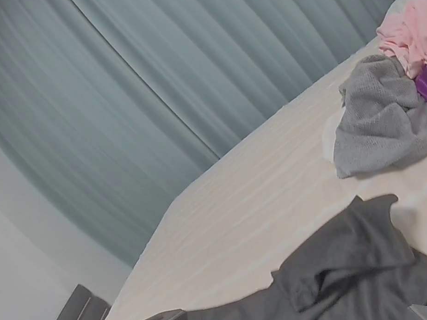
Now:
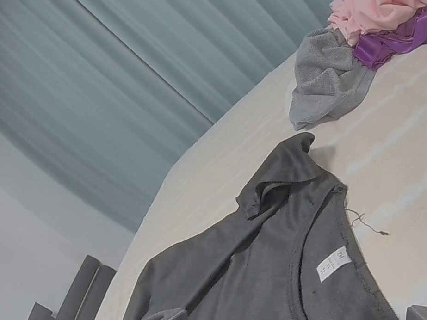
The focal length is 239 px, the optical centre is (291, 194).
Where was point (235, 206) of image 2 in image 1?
[267, 281]
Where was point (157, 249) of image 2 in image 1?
[157, 305]
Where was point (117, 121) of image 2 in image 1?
[120, 147]
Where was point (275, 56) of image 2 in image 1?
[288, 90]
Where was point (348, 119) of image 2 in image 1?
[422, 171]
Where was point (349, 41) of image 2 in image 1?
[409, 72]
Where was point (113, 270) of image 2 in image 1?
[106, 305]
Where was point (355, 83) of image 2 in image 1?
[421, 124]
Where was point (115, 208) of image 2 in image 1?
[111, 238]
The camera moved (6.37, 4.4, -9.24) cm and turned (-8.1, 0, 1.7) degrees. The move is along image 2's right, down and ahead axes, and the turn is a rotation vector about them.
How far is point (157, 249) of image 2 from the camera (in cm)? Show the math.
In image 1: (157, 305)
Lens distortion: too large to triangulate
Estimated depth: about 58.4 cm
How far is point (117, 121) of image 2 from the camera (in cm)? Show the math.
In image 1: (120, 147)
Lens distortion: too large to triangulate
Estimated depth: about 153.0 cm
